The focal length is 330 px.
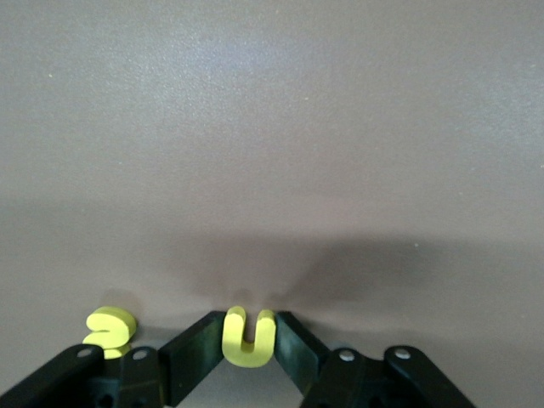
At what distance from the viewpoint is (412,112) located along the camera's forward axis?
137 mm

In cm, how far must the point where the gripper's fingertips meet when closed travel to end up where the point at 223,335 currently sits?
3.0

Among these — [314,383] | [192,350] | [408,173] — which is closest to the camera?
[314,383]

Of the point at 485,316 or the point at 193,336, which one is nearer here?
the point at 193,336

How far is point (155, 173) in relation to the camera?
0.144 meters

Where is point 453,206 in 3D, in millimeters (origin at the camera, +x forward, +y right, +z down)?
(141, 77, 1)

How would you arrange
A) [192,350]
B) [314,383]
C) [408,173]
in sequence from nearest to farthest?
[314,383] < [192,350] < [408,173]

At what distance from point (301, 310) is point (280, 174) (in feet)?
0.203

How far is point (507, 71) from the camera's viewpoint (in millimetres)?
134

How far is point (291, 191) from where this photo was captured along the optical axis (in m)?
0.143

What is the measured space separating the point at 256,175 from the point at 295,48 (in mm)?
55

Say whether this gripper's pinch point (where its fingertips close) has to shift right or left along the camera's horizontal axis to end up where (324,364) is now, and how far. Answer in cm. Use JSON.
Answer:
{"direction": "right", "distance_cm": 2.7}

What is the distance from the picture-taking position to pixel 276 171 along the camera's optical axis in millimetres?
142

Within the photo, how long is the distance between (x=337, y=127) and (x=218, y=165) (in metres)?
0.053

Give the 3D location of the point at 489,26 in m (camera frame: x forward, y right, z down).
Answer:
(0.132, 0.087, -0.072)

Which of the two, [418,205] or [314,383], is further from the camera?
[418,205]

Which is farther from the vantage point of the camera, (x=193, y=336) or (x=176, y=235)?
(x=176, y=235)

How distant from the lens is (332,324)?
0.487 ft

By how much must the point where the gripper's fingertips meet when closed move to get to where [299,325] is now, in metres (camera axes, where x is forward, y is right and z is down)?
(-0.027, 0.021, -0.009)

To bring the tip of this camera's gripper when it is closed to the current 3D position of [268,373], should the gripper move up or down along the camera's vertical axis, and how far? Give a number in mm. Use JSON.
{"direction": "down", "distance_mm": 19}

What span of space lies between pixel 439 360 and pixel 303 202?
0.315ft

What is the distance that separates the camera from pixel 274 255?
14.6 centimetres

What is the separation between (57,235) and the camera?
0.149 meters

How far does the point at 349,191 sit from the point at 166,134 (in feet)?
0.272

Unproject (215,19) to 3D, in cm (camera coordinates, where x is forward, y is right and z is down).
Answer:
(13.6, -2.4, -7.7)

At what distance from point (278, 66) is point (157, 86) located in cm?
5.2

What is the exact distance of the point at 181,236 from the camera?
14.7cm
